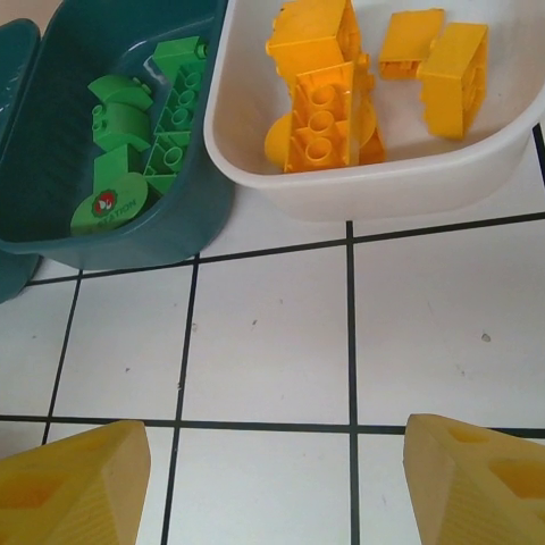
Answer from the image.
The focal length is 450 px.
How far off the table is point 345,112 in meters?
~0.050 metres
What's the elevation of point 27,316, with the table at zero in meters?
~0.000 metres
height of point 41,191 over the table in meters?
~0.035 metres
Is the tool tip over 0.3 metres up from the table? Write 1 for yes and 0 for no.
0
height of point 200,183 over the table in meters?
~0.052 metres
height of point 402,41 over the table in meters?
~0.018 metres
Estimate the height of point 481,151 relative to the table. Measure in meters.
~0.065 metres
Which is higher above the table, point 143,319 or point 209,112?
point 209,112
